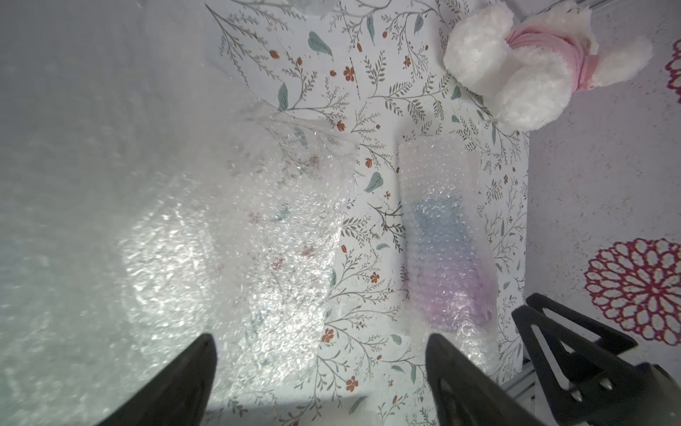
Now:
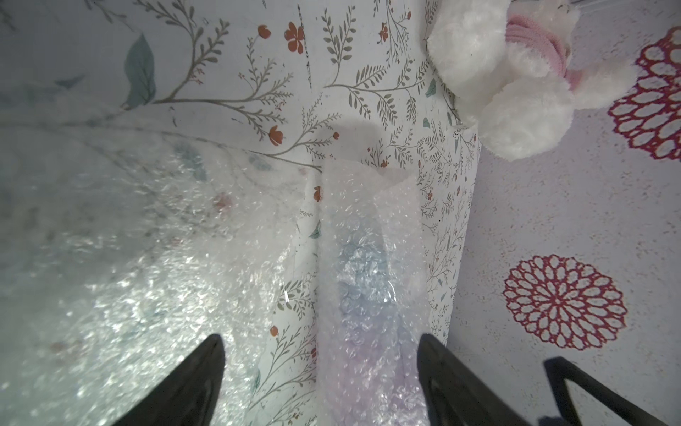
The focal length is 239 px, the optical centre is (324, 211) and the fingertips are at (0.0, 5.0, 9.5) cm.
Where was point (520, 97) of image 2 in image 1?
[518, 81]
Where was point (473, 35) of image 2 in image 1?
[474, 49]
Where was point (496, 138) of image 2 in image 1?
[506, 115]
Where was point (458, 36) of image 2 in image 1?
[463, 52]
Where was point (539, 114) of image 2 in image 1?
[535, 90]
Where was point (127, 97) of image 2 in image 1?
[278, 108]
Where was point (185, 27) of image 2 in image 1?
[299, 77]
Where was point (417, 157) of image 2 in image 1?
[450, 145]
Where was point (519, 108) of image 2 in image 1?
[518, 89]
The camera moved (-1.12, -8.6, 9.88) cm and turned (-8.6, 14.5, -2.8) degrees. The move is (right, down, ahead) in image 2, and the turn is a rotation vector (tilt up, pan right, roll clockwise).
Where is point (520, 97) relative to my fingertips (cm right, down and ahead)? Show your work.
Same point in image 1: (518, 81)
Lens distortion: small
Without the rotation = (518, 81) rotated by (8.6, -14.5, 2.8) degrees = (451, 64)
Disparity in x = 451 - 520 = -69 px
Pixels from centre = 451 - 324 = 127 px
Depth = (focal length * move right - pixels from centre * move ahead) / disparity = (239 * (-1.12) - 127 * 9.88) / (-69) = (-267.68 - 1254.76) / (-69) = -1522.44 / (-69) = 22.1 cm
Right of the camera: about 18.4 cm
Down from the camera: about -9.9 cm
Offset = (right, down, depth) - fingertips = (18.4, -9.9, 22.1) - (0.0, 5.0, 9.5) = (18.4, -14.9, 12.6) cm
Between the fingers? no
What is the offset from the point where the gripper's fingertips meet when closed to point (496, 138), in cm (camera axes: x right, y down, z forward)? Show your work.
Same point in image 1: (506, 115)
Lens distortion: small
Without the rotation = (506, 115) rotated by (8.6, -14.5, 2.8) degrees = (437, 95)
Disparity in x = 437 - 496 = -59 px
Pixels from centre = 437 - 324 = 113 px
Depth = (focal length * move right - pixels from centre * move ahead) / disparity = (239 * (-1.12) - 113 * 9.88) / (-59) = (-267.68 - 1116.44) / (-59) = -1384.12 / (-59) = 23.5 cm
Right of the camera: about 17.0 cm
Down from the camera: about -6.8 cm
Offset = (right, down, depth) - fingertips = (17.0, -6.8, 23.5) - (0.0, 5.0, 9.5) = (17.0, -11.8, 14.0) cm
Between the fingers? no
